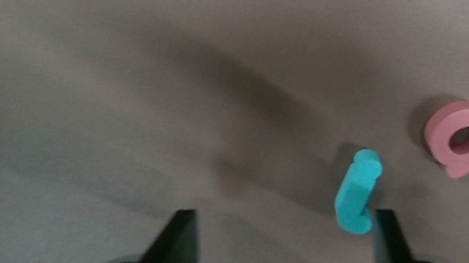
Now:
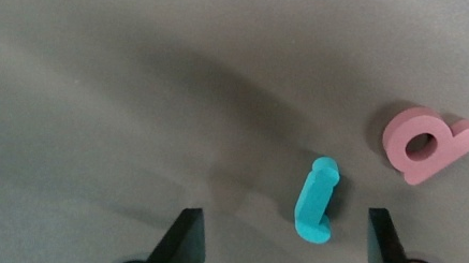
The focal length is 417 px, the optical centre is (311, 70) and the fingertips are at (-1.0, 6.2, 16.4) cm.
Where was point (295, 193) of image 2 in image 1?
[334, 185]
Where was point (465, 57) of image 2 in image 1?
out of view
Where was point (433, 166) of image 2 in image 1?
out of view
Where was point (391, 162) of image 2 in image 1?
[433, 155]
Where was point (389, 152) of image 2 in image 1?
[431, 146]
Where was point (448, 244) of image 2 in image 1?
out of view
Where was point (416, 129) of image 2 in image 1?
[460, 122]
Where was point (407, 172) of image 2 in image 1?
[449, 165]
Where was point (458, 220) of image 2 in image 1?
out of view
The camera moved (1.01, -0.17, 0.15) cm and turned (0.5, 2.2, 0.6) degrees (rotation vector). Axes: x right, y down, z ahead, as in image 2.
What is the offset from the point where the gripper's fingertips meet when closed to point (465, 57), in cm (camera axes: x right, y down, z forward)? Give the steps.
Match in image 1: out of view, so can't triangulate
Depth ≈ 14.7 cm
Right of the camera = (x - centre x) · depth / focal length = (465 - 311) · 14.7 / 417 = 5.4 cm
Down from the camera = (y - centre y) · depth / focal length = (57 - 70) · 14.7 / 417 = -0.5 cm
Offset = (right, down, depth) - fingertips = (5.4, -0.5, 14.7) - (-1.0, 6.2, 16.4) = (6.4, -6.7, -1.7) cm
Between the fingers? no
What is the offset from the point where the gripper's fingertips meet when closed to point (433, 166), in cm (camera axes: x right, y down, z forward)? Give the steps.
Match in image 1: out of view, so can't triangulate
Depth ≈ 15.1 cm
Right of the camera = (x - centre x) · depth / focal length = (433 - 311) · 15.1 / 417 = 4.4 cm
Down from the camera = (y - centre y) · depth / focal length = (166 - 70) · 15.1 / 417 = 3.5 cm
Offset = (right, down, depth) - fingertips = (4.4, 3.5, 15.1) - (-1.0, 6.2, 16.4) = (5.4, -2.7, -1.3) cm
Between the fingers? no
